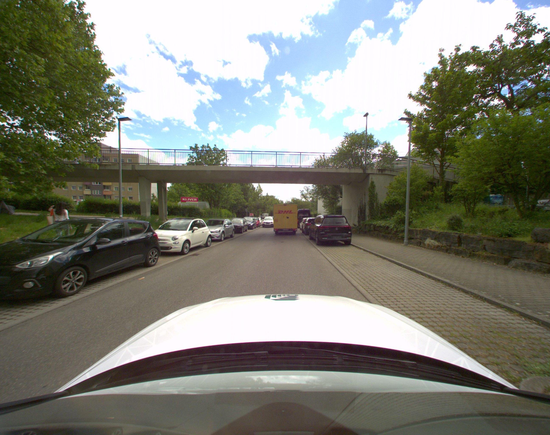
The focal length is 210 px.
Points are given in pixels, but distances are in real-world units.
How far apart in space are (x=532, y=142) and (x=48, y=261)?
13156 mm

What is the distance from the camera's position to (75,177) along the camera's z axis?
16.2 meters

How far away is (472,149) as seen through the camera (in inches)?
306

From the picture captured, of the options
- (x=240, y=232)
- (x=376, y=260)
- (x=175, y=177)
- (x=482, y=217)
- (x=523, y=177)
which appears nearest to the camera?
(x=376, y=260)

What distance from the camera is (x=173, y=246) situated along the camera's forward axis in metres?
8.14

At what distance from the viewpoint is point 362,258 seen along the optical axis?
728 cm

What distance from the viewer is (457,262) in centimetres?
622

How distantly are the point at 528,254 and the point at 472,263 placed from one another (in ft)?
3.82

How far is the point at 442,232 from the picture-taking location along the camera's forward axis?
841 centimetres

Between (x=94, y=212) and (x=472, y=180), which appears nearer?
(x=472, y=180)

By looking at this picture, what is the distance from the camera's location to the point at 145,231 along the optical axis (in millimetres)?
6796

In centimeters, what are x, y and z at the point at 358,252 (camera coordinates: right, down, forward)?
(330, 148, 849)

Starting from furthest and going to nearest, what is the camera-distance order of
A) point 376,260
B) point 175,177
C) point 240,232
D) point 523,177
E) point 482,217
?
point 240,232, point 175,177, point 482,217, point 523,177, point 376,260

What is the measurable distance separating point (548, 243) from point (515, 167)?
4.00 meters

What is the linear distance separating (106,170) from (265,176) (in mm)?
12129

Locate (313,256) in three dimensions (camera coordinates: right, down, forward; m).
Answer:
(1.34, 1.55, 7.97)

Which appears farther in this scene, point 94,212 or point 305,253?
point 94,212

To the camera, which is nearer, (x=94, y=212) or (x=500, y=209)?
(x=500, y=209)

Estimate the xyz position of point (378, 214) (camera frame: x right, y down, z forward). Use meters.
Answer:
(8.52, -0.15, 17.53)

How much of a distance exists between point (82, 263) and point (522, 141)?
46.3 ft

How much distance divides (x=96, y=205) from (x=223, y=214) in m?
18.1

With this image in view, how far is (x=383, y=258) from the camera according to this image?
729 centimetres

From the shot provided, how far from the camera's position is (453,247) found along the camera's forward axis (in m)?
7.61
